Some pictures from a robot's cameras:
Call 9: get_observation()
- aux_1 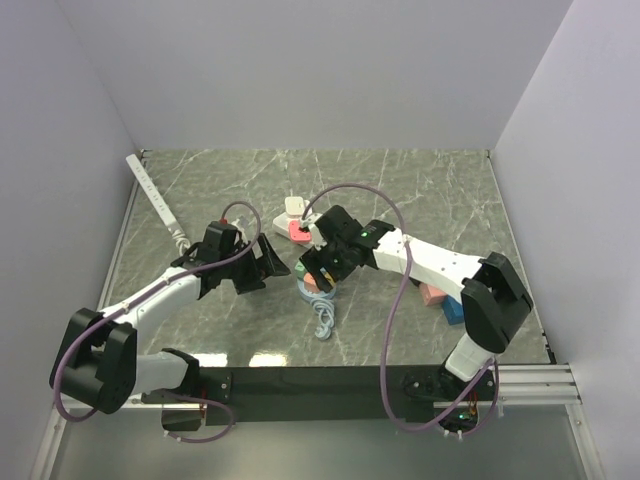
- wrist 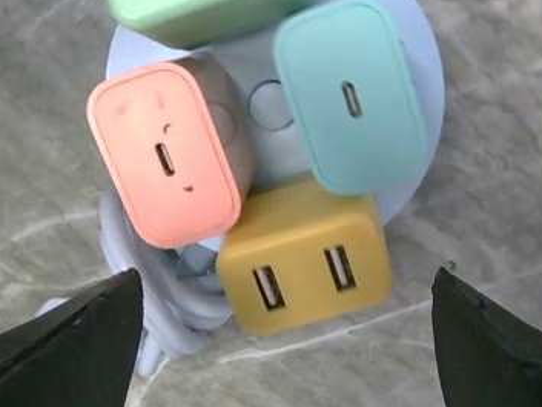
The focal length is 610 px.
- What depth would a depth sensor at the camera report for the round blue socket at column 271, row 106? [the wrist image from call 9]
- It's roughly 0.168 m from the lens.
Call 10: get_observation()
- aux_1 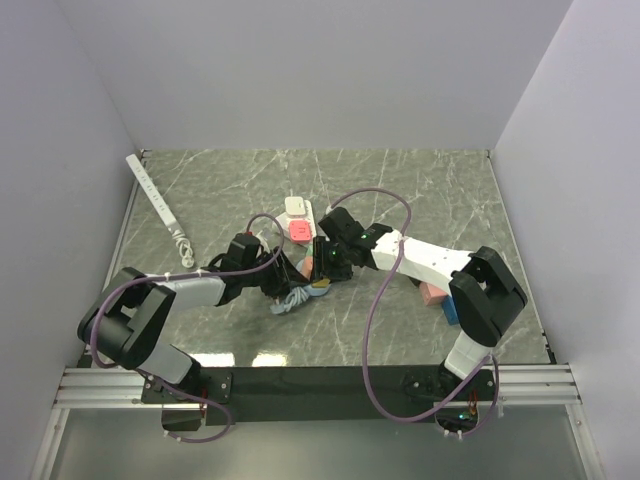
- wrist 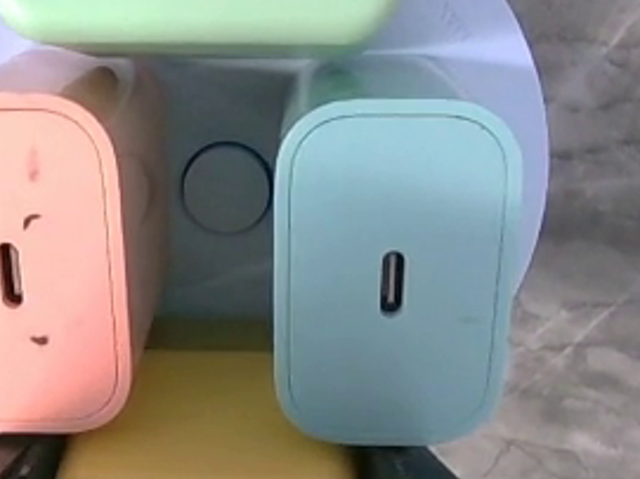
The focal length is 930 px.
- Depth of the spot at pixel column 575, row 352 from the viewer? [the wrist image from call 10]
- That's 0.188 m.
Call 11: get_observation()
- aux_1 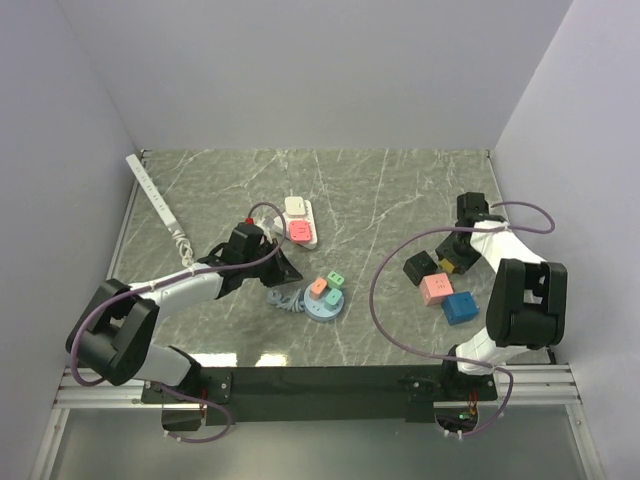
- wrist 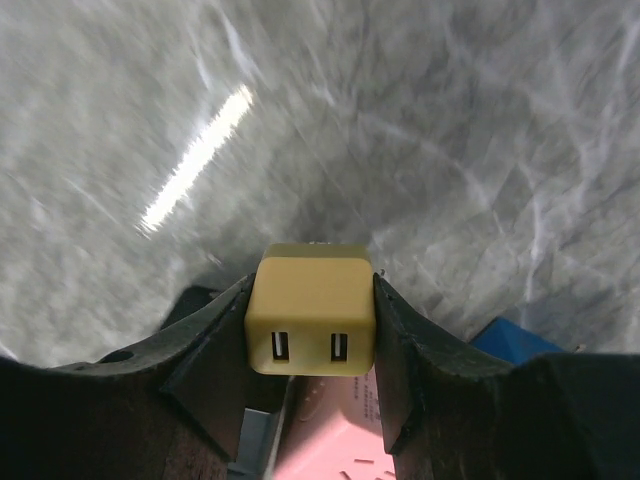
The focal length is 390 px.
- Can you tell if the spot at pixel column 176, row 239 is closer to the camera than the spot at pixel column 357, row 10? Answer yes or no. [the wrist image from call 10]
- No.
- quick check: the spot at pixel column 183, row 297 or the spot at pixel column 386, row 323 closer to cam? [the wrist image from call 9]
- It's the spot at pixel column 183, row 297.
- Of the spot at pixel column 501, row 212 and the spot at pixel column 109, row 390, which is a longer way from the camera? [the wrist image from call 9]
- The spot at pixel column 501, row 212 is deeper.
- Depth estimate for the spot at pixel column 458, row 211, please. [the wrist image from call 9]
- Approximately 0.215 m.
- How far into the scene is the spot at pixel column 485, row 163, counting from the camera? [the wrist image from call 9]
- Roughly 0.207 m from the viewpoint.
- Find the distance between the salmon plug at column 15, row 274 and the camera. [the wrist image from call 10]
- Looks like 0.109 m.
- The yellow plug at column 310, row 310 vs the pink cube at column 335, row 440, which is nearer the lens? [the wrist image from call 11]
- The yellow plug sits closer.
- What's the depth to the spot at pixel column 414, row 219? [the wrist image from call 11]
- It's about 0.166 m away.
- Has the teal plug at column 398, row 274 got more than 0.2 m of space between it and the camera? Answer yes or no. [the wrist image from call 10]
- No.
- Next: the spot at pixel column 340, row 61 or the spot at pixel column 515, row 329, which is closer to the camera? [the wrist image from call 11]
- I'd say the spot at pixel column 340, row 61.
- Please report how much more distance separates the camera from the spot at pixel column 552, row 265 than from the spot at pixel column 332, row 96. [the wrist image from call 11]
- Close to 0.027 m.
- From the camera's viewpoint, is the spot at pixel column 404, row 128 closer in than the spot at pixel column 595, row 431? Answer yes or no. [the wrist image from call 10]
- Yes.
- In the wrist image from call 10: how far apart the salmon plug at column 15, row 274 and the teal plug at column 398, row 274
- Somewhere around 0.045 m.
